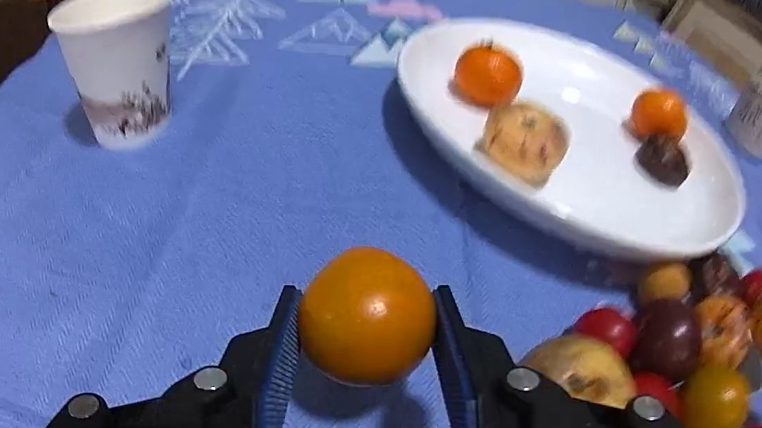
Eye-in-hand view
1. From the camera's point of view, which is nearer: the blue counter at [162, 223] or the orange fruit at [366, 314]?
The orange fruit
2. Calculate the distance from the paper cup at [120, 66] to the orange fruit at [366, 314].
7.1 in
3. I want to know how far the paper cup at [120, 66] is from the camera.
7.4 in
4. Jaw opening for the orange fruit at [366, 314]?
1.4 in
